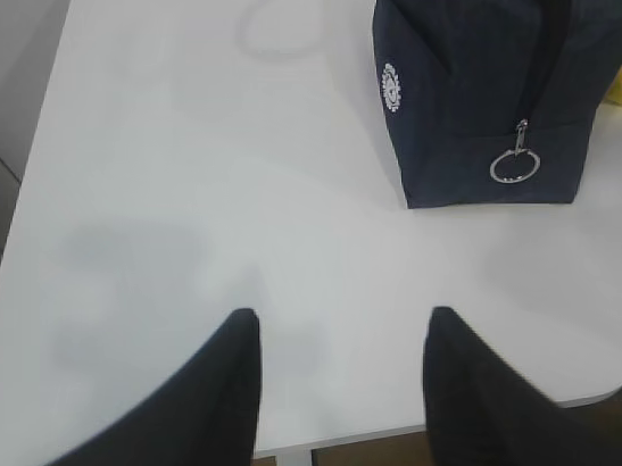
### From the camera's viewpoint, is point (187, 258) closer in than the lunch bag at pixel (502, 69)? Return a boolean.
False

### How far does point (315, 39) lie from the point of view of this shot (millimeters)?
Approx. 531 millimeters

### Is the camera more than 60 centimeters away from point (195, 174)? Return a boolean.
False

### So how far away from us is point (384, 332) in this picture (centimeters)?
Approx. 36.1 centimeters

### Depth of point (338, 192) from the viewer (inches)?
Approx. 16.8 inches

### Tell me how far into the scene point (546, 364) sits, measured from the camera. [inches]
Approx. 13.3 inches

